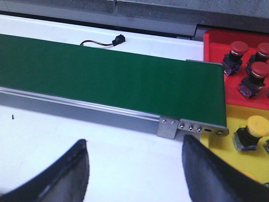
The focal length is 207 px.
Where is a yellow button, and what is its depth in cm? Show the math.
Position in the image: (256, 126)
Opposite edges: (257, 115), (257, 136)
Size in pixels = 136 - 115 = 21 px
Physical size ~ 3.6 cm
Distance = focal length * physical size / size in pixels = 207 * 3.6 / 21 = 35.5 cm
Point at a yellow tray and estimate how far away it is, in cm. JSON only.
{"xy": [235, 120], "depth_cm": 42.5}
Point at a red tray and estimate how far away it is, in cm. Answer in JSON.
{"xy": [214, 42], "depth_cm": 57.7}
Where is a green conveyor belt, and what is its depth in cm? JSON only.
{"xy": [109, 80], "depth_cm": 40.5}
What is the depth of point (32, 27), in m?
0.64
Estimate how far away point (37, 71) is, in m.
0.42
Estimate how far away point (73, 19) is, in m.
0.63
